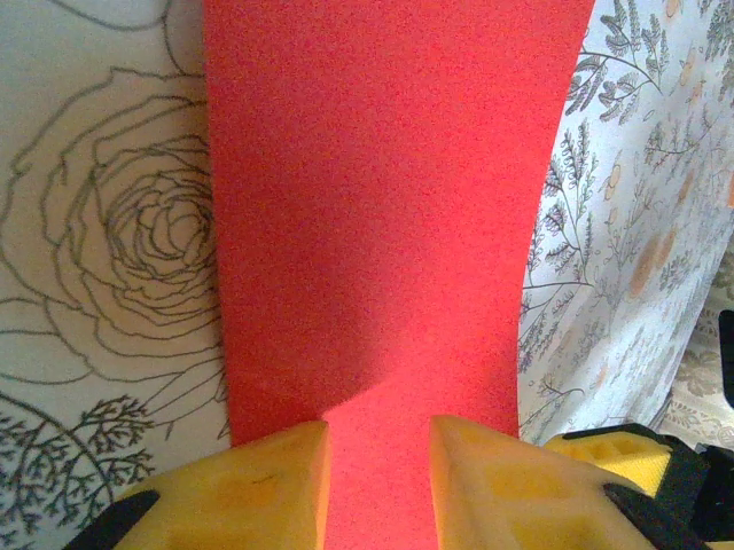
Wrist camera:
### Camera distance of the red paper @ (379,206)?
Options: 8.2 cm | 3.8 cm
8.2 cm

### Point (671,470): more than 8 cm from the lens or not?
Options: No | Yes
Yes

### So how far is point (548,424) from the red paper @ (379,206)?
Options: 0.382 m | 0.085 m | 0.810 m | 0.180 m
0.180 m

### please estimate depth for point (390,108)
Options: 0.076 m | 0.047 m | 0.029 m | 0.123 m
0.076 m

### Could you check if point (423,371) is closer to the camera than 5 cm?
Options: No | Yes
No

